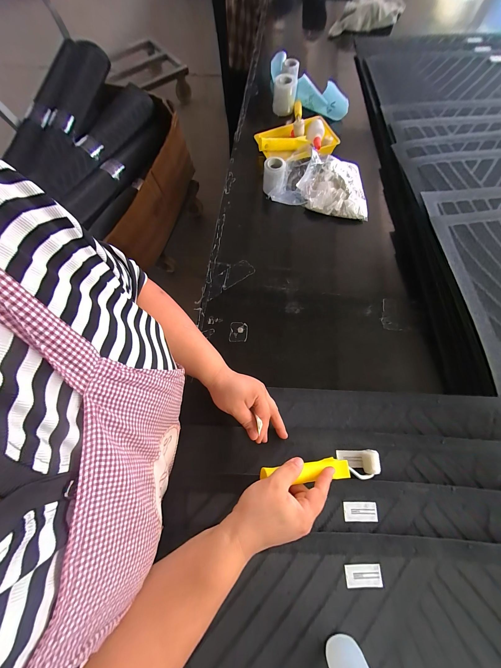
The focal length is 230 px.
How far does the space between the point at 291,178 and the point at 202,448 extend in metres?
0.665

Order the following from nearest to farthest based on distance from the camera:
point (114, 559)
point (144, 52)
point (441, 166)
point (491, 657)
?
point (114, 559)
point (491, 657)
point (441, 166)
point (144, 52)

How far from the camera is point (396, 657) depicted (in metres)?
0.303

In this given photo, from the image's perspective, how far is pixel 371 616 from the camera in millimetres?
314

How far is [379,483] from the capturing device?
367 mm

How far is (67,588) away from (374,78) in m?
1.187

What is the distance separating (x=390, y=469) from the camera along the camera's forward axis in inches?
14.68

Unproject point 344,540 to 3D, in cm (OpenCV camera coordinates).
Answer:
(13.9, 30.7, 33.8)

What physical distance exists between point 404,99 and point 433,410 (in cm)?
85.3

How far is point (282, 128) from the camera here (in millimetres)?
605

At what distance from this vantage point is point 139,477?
0.754 ft

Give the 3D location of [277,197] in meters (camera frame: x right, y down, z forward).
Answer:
(0.066, -0.336, 0.560)

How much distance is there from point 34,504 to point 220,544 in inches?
7.34

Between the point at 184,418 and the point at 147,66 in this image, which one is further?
the point at 147,66

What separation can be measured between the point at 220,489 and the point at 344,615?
231 mm

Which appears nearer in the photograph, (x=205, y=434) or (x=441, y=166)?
(x=205, y=434)

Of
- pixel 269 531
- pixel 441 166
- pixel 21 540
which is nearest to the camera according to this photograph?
pixel 21 540

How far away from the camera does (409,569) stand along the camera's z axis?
325 millimetres

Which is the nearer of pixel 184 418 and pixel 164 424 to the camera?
pixel 164 424

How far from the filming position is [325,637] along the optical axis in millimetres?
303

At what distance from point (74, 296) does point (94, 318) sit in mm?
23

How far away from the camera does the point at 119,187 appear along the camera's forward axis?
1.026 m

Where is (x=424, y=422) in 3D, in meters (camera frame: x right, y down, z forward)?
(0.296, 0.150, 0.386)
